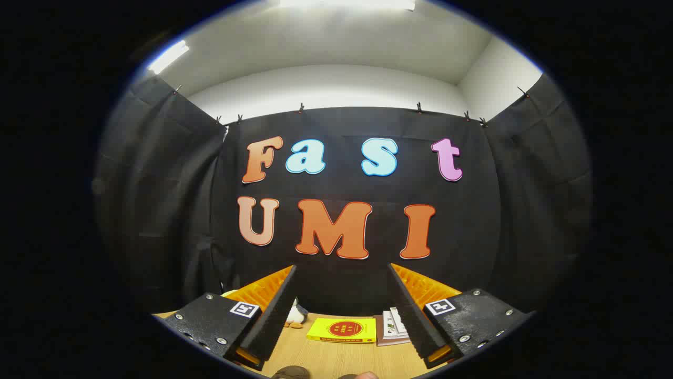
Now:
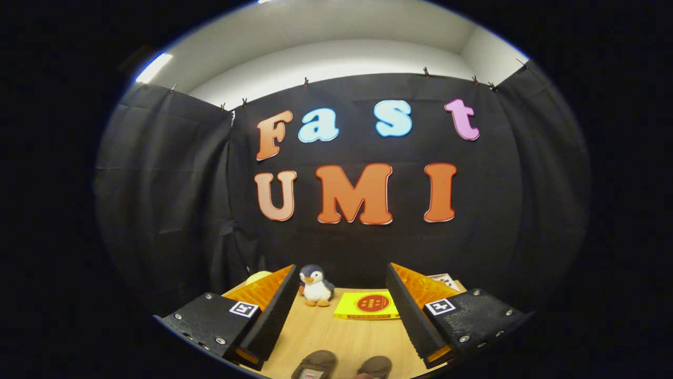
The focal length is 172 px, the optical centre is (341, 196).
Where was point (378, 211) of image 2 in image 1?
[355, 247]
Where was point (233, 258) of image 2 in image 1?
[208, 272]
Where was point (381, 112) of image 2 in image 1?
[369, 150]
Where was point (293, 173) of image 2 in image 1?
[276, 202]
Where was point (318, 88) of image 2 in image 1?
[312, 117]
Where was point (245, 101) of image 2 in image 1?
[240, 118]
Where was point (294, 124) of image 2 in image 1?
[283, 151]
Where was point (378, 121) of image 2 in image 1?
[365, 159]
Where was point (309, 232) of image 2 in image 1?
[286, 259]
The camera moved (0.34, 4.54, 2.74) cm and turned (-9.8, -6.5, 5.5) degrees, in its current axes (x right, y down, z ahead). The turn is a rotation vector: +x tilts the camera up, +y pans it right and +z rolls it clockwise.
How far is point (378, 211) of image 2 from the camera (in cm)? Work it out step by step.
Same point in image 1: (355, 247)
Lens distortion: too large to triangulate
Depth ~ 79.1 cm
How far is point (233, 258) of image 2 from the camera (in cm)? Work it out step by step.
Same point in image 1: (208, 272)
Lens distortion: too large to triangulate
Depth ~ 100.9 cm
